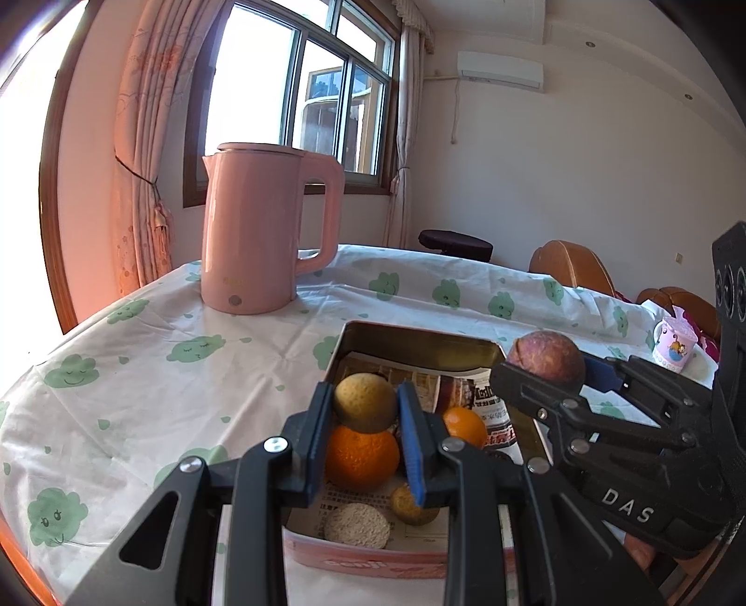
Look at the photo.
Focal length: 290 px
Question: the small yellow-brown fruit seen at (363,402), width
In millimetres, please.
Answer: For the small yellow-brown fruit seen at (363,402), the width is 25 millimetres.

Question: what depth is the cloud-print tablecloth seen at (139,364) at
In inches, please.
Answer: The camera sees the cloud-print tablecloth seen at (139,364) at a depth of 8.5 inches.

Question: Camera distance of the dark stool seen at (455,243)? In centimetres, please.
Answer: The camera is separated from the dark stool seen at (455,243) by 196.2 centimetres.

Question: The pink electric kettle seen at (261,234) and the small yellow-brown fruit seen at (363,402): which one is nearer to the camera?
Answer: Weighing the pink electric kettle seen at (261,234) against the small yellow-brown fruit seen at (363,402) for camera distance, the nearer is the small yellow-brown fruit.

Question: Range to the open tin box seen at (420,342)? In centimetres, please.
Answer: The open tin box seen at (420,342) is at a depth of 26.6 centimetres.

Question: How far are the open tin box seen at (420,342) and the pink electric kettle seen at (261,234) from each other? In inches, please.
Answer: A string stretched from the open tin box seen at (420,342) to the pink electric kettle seen at (261,234) would measure 8.8 inches.

